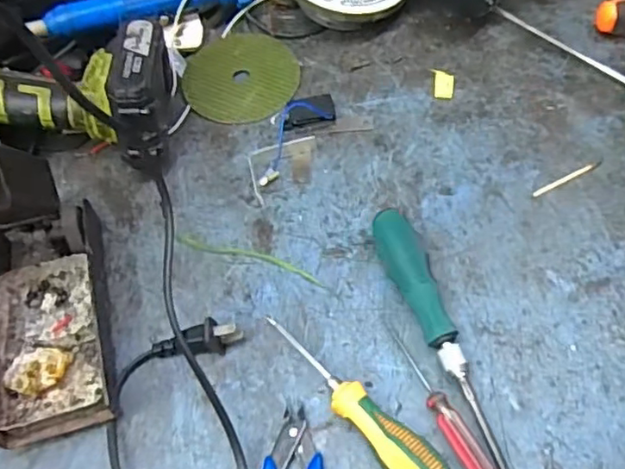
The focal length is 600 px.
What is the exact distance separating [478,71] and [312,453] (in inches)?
13.84

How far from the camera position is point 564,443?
1.158 feet

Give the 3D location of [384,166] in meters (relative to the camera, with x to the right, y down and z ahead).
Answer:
(0.058, -0.054, 0.478)

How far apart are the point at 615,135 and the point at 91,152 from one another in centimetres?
43.4

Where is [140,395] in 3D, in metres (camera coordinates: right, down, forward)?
(-0.110, 0.104, 0.400)

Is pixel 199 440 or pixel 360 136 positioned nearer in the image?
pixel 199 440

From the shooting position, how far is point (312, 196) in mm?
472

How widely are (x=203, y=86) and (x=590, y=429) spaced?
16.29 inches

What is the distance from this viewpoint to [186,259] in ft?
1.49

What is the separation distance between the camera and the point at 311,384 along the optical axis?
0.39 m

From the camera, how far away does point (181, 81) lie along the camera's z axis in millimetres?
554

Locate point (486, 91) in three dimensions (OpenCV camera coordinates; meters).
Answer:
(0.152, -0.124, 0.512)

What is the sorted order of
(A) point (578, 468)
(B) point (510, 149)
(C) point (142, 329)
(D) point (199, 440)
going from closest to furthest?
(A) point (578, 468) < (D) point (199, 440) < (C) point (142, 329) < (B) point (510, 149)

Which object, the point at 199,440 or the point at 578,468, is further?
the point at 199,440

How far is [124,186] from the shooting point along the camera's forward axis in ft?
1.64

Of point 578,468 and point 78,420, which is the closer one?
point 578,468

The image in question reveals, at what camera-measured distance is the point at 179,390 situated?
39.9cm

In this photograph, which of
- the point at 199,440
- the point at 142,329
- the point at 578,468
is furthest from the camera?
the point at 142,329

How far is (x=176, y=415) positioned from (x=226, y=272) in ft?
0.35

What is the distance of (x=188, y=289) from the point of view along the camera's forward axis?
1.450ft

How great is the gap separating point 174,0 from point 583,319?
0.43 meters

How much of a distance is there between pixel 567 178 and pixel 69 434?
391mm

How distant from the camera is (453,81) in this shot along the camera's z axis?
1.690 feet
